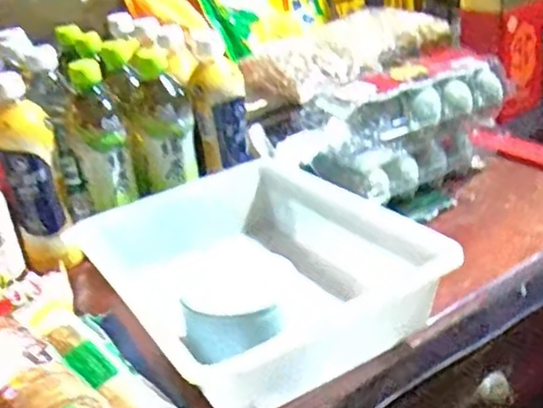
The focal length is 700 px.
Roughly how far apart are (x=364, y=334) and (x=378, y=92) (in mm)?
345

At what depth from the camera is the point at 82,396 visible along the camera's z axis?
18.10 inches

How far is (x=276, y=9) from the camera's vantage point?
1.078 m

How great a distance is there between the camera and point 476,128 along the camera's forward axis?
92.5 centimetres

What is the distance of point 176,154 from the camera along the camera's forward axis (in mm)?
793

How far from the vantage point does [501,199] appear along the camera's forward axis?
84.6cm

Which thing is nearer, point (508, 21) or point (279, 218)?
point (279, 218)

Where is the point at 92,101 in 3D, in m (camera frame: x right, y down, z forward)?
(-0.191, -0.110, 0.751)

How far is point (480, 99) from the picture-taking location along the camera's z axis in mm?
876

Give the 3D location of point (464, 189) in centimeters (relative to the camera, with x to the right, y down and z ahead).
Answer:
(23.7, -1.7, 85.8)

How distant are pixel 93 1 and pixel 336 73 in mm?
448

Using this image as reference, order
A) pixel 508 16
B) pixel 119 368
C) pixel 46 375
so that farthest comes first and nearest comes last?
pixel 508 16 → pixel 119 368 → pixel 46 375

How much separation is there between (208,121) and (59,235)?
0.212 metres

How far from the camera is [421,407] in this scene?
0.691 m

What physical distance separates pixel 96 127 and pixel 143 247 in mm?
157

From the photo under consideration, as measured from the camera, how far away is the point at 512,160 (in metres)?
0.903

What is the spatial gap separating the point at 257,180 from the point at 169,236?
0.125 meters

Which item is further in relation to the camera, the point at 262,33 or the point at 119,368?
the point at 262,33

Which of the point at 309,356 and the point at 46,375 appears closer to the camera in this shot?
the point at 46,375

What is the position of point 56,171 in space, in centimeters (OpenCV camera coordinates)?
(-23.5, -3.5, 76.6)

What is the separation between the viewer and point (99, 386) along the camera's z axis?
509 millimetres

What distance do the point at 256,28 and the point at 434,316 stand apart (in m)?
0.586

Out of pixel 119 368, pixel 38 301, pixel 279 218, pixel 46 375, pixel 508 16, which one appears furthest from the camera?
pixel 508 16
